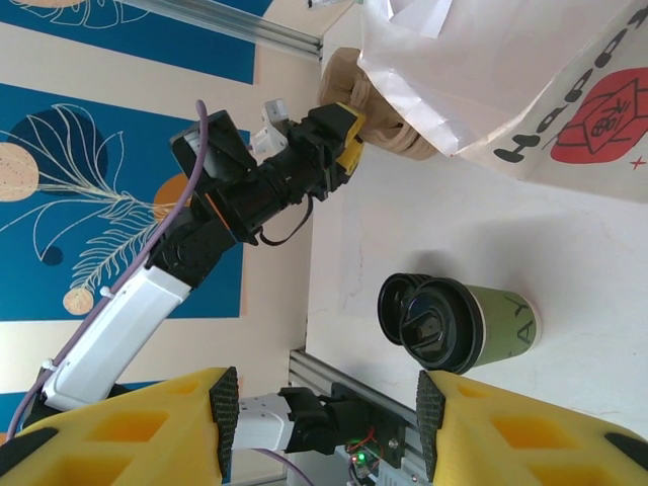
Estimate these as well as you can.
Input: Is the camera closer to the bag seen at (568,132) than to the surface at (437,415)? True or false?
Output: false
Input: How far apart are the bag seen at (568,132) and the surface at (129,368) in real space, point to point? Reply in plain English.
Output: Straight line: 81.9 centimeters.
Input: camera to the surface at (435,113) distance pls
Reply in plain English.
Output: I'd estimate 18.7 centimeters.
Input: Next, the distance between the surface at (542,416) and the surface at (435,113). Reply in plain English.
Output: About 15.0 centimeters.
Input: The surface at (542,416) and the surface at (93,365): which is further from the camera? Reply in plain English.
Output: The surface at (93,365) is further.
